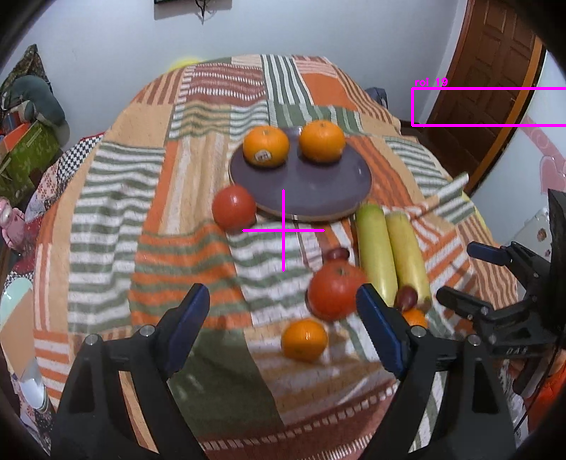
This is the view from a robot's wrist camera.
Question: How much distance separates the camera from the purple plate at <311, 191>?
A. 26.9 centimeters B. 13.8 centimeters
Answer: A

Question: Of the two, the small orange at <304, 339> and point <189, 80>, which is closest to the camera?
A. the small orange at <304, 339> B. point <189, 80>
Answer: A

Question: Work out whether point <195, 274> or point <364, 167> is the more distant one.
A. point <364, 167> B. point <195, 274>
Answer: A

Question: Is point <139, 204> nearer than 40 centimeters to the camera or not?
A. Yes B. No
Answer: A

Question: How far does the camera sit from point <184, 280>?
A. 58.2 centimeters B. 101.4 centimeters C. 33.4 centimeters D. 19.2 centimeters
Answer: D

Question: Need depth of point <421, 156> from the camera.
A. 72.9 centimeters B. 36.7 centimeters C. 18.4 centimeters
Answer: B

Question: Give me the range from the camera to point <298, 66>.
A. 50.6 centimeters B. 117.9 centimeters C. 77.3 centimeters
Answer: A

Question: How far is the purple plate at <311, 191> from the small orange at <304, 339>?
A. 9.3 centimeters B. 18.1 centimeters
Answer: B

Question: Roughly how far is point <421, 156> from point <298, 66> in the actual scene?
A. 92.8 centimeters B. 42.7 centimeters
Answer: B

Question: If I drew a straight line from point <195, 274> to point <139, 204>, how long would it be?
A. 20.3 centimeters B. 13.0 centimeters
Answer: B

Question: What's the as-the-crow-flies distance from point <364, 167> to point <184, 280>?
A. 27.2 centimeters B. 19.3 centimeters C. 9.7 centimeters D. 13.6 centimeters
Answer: A

